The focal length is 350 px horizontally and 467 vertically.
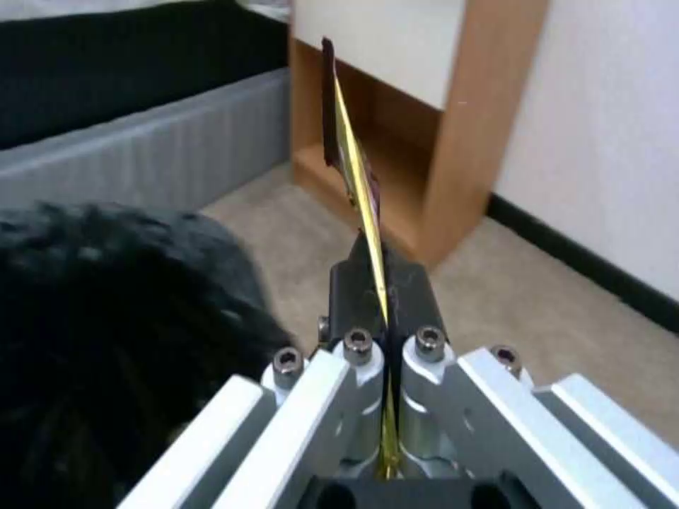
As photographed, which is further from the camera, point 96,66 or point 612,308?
point 612,308

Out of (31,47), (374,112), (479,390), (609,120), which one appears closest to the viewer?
(479,390)

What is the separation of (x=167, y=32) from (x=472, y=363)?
73.6 centimetres

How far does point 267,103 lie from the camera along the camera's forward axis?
2.685 feet

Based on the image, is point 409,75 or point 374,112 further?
point 374,112

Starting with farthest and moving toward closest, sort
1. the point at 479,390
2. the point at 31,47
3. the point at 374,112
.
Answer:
the point at 374,112, the point at 31,47, the point at 479,390

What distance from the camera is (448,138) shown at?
1.799ft

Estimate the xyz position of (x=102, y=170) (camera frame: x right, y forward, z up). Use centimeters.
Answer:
(-41.4, 60.0, 11.2)

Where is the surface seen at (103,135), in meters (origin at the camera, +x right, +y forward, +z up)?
(-0.414, 0.603, 0.159)

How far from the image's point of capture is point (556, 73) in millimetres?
690

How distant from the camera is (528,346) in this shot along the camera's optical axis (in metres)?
0.626

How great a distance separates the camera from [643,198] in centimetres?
65.3

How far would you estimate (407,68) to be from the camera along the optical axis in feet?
1.834

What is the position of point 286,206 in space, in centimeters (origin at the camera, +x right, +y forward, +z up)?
(-13.0, 84.6, 9.1)

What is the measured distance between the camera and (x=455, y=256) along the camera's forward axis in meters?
0.766

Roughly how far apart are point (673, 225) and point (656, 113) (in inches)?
6.33

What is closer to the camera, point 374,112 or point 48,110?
point 48,110

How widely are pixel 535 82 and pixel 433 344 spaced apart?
79.3 centimetres

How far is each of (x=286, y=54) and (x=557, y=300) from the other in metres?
0.742

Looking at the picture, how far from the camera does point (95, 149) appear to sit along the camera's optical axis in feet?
1.931

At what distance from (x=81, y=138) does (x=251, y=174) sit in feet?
1.149

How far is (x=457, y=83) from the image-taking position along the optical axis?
507 millimetres

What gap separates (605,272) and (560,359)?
0.777 ft
